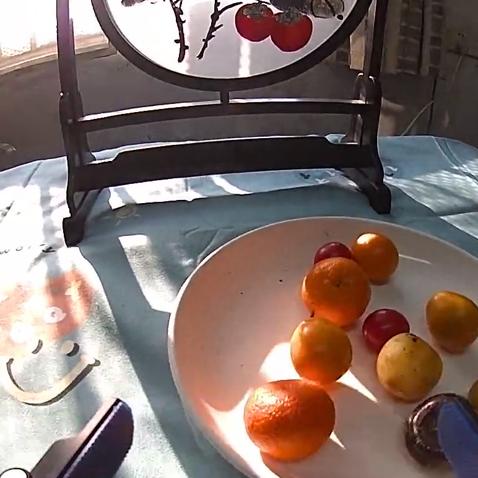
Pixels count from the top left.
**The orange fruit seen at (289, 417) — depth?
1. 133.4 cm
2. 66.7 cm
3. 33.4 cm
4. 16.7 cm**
4

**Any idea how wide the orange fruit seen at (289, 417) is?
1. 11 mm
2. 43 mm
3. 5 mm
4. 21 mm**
2

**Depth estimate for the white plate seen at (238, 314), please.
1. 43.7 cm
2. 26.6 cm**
2

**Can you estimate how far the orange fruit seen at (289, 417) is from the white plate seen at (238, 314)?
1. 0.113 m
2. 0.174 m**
1

